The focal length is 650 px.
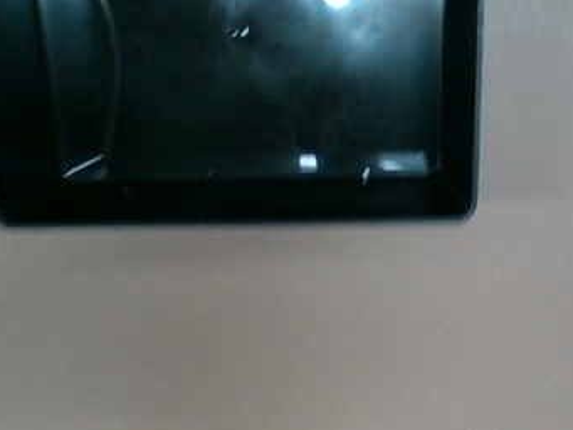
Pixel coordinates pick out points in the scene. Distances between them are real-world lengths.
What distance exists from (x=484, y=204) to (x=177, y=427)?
0.339 meters

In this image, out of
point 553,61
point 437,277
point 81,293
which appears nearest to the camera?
point 553,61

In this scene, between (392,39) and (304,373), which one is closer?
(392,39)

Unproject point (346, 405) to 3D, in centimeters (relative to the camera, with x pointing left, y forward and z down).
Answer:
(-5.4, 57.5, 16.9)

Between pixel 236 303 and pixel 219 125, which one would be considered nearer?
pixel 219 125

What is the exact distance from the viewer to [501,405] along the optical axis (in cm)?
56.0

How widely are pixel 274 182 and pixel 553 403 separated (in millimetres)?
310

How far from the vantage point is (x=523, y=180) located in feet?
1.648

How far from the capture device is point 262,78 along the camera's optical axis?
1.645 feet

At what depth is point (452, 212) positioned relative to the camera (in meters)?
0.429

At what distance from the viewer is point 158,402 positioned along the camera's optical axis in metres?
0.591

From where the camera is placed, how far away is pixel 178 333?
1.871 ft

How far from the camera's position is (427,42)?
48.1 centimetres

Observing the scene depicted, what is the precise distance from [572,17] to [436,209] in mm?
178

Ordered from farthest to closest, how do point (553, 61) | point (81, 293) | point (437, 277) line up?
point (81, 293) → point (437, 277) → point (553, 61)

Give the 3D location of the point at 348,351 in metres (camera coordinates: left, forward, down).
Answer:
(-0.054, 0.559, 0.118)

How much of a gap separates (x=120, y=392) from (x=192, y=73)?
11.53 inches

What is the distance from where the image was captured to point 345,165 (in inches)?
20.27

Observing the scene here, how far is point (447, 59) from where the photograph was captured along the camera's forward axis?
46.7 cm

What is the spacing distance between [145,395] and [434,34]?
0.396m

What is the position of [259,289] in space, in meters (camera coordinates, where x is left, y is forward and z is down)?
(0.022, 0.551, 0.063)

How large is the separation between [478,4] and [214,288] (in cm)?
30.8

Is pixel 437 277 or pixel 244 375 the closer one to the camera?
pixel 437 277
